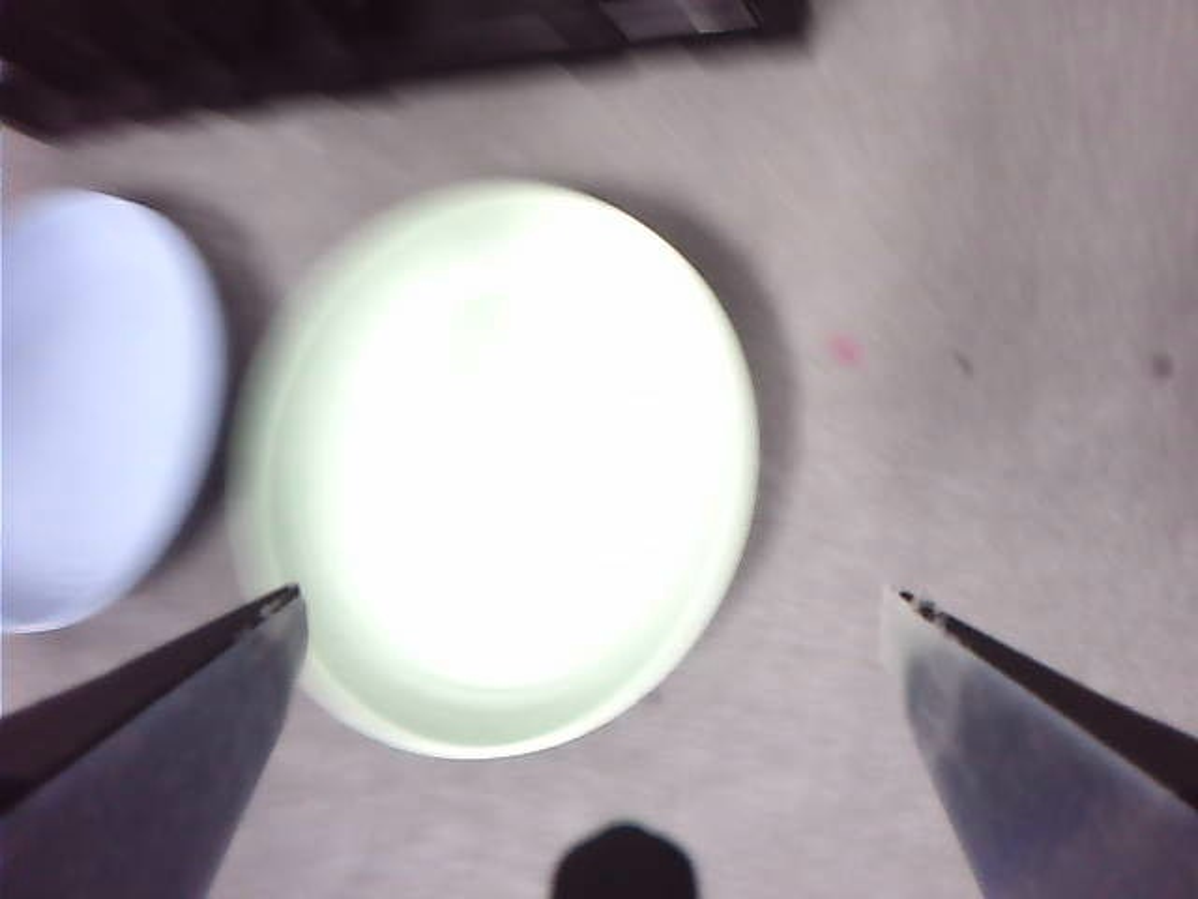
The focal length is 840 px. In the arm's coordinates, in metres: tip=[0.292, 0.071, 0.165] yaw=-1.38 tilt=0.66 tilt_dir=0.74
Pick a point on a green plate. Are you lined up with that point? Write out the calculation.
Green plate: pixel (496, 429)
Going straight down, the gripper lands at: (786, 606)
Offset right in the picture: about -0.108 m
Offset up in the picture: about 0.066 m
Picture right, in the arm's axes = (cos(yaw), sin(yaw)) = (cos(-1.38), sin(-1.38)) = (0.190, -0.982)
Picture up, in the arm's axes = (-sin(yaw), cos(yaw)) = (0.982, 0.190)
Move = offset right * picture right + offset up * picture up = -0.108 * (0.190, -0.982) + 0.066 * (0.982, 0.190) = (0.044, 0.119) m
Goal = tip + move = (0.292, 0.071) + (0.044, 0.119) = (0.336, 0.190) m
Length of the move = sqrt(0.044^2 + 0.119^2) = 0.127 m
Lined up (within 0.02 m)? 0.127 >= 0.02, so no
